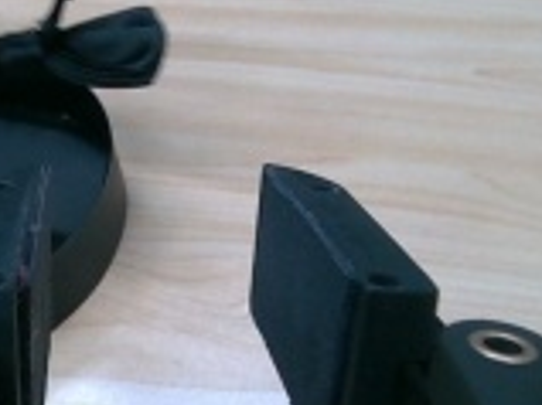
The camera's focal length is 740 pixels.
the surface at (80,212) depth (from camera) (cm)	28.4
depth of the surface at (236,25) (cm)	37.3
range to the surface at (536,263) (cm)	26.1
